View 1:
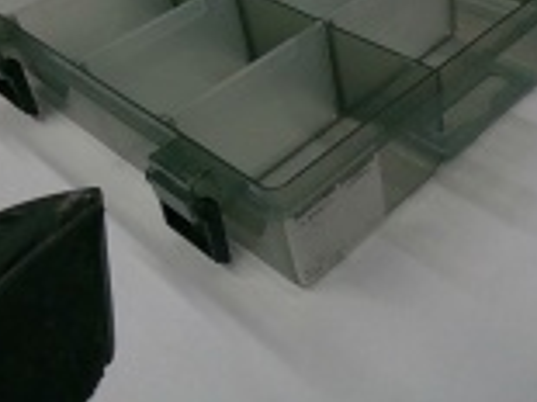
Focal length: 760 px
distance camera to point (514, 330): 19 cm
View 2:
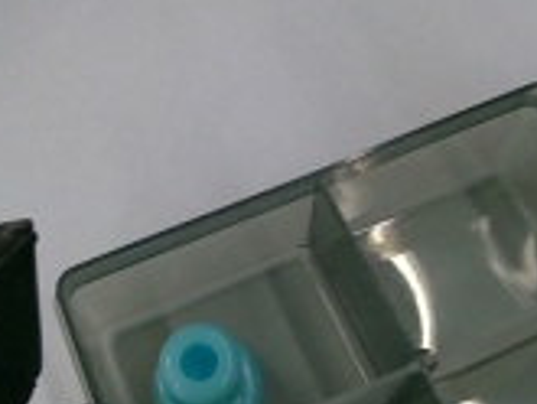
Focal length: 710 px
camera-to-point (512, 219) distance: 21 cm
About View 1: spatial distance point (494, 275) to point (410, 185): 4 cm
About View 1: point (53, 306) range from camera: 8 cm
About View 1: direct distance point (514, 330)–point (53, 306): 14 cm
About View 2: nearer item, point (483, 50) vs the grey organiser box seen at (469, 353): the grey organiser box seen at (469, 353)
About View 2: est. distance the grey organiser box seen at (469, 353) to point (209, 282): 7 cm
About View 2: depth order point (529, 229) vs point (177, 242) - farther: point (529, 229)
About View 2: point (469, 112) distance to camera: 18 cm
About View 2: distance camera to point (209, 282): 20 cm
